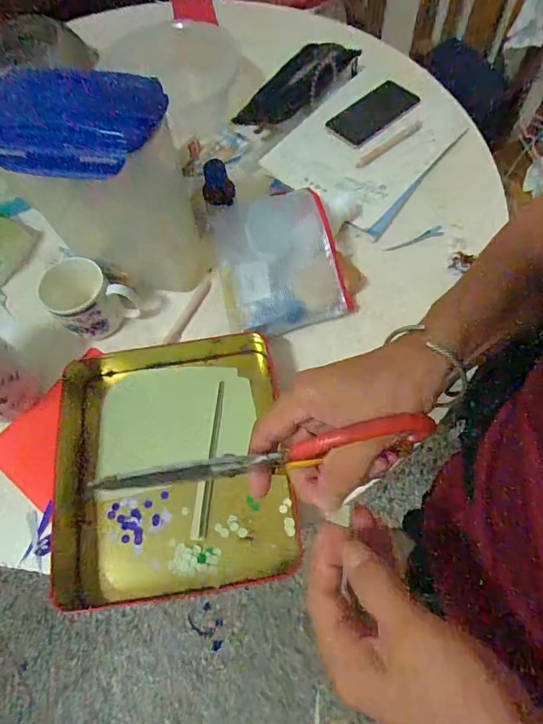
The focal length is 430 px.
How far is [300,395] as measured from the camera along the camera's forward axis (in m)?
0.272

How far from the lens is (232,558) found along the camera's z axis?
450 mm

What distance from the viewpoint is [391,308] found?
1.904ft

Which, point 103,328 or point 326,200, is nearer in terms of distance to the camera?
point 103,328

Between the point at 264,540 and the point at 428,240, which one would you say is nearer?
the point at 264,540

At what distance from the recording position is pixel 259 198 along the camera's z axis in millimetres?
590

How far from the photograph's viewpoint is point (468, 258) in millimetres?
593

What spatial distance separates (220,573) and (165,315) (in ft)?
1.086

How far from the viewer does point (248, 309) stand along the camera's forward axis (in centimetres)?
54.0

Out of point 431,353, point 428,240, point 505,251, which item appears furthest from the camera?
point 428,240

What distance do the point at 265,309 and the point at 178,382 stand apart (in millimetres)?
142

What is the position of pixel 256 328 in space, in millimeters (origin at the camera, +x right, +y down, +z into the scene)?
(-19, -43, 543)

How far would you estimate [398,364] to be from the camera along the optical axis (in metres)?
0.267

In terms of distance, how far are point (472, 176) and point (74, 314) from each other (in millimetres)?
597

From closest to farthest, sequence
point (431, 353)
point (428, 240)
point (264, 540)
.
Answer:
point (431, 353), point (264, 540), point (428, 240)

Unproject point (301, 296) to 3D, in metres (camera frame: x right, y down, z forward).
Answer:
(0.038, -0.083, 0.543)

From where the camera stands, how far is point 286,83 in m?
0.695

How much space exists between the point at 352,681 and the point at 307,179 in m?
0.613

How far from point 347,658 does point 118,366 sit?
41.9cm

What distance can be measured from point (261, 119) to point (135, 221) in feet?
1.068

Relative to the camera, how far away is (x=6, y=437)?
51.4 cm

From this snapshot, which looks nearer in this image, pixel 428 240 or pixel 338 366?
pixel 338 366

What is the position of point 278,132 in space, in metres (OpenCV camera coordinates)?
(0.011, -0.371, 0.696)
